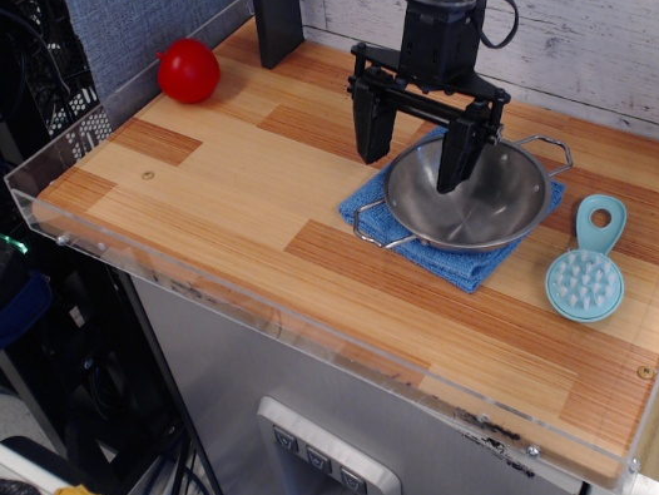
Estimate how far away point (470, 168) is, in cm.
45.7
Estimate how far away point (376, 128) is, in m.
0.463
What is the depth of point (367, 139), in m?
0.460
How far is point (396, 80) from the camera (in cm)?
46.2
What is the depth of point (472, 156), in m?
0.452
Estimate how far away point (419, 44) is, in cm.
41.7
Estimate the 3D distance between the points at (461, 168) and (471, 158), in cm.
2.2
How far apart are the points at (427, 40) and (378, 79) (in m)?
0.049
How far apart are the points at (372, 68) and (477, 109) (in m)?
0.074
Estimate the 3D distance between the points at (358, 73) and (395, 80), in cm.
2.3
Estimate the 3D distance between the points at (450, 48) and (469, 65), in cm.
3.4
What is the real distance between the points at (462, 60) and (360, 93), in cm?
6.3
